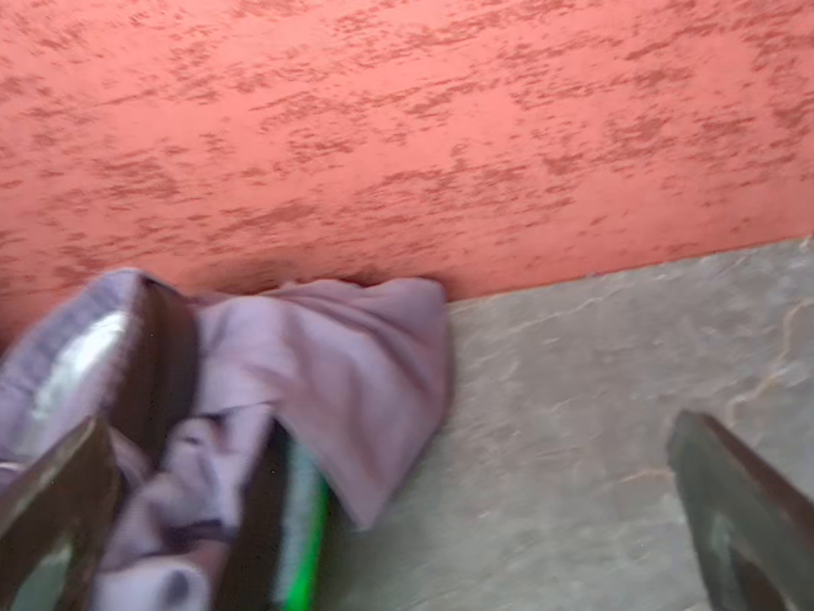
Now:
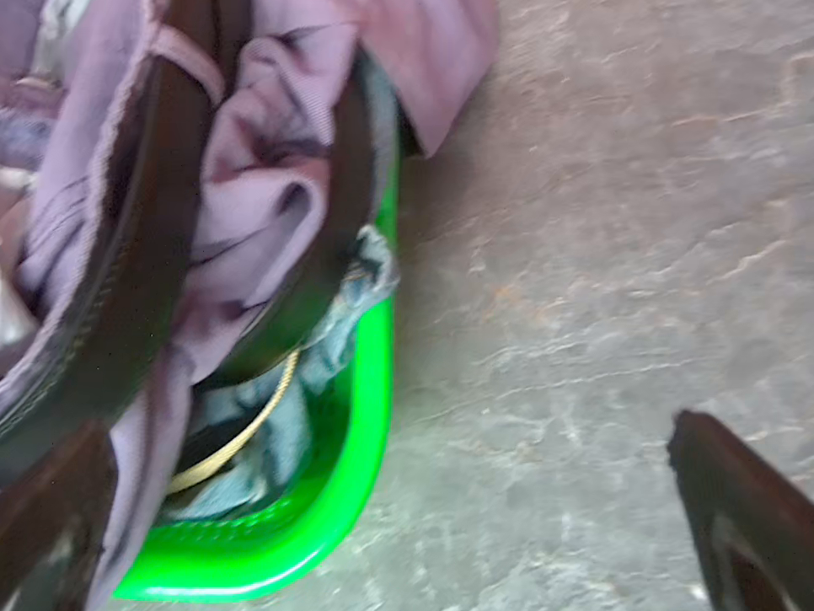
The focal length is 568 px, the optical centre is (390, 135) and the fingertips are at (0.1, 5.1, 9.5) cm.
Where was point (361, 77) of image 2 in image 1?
[282, 450]
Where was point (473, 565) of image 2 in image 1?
out of view
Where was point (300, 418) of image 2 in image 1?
out of view
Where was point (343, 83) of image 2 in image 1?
[254, 462]
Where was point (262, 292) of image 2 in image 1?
out of view
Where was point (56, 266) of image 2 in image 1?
out of view
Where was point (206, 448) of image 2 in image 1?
out of view
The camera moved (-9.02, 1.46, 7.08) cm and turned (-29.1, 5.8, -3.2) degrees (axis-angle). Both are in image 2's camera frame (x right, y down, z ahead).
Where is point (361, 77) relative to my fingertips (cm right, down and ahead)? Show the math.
In image 1: (282, 450)
Lens distortion: small
Without the rotation = (282, 450) rotated by (29.1, -5.8, 3.2) degrees = (229, 130)
Disparity in x = 229 - 361 = -132 px
Pixels from centre = 229 - 390 = -161 px
Depth = (focal length * move right - pixels from centre * move ahead) / disparity = (568 * (-9.02) - (-161) * 7.08) / (-132) = (-5123.36 - (-1139.88)) / (-132) = -3983.48 / (-132) = 30.2 cm
Right of the camera ≈ -1.6 cm
Down from the camera ≈ -2.9 cm
From the fingertips = (right, down, depth) - fingertips = (-1.6, -2.9, 30.2) - (0.1, 5.1, 9.5) = (-1.7, -8.0, 20.7) cm
Between the fingers? no
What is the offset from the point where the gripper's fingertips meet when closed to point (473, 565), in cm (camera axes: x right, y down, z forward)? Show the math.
In image 1: out of view, so can't triangulate
Depth ≈ 29.6 cm
Right of the camera ≈ 4.4 cm
Down from the camera ≈ 21.0 cm
From the fingertips = (right, down, depth) - fingertips = (4.4, 21.0, 29.6) - (0.1, 5.1, 9.5) = (4.3, 15.9, 20.1) cm
Between the fingers? no
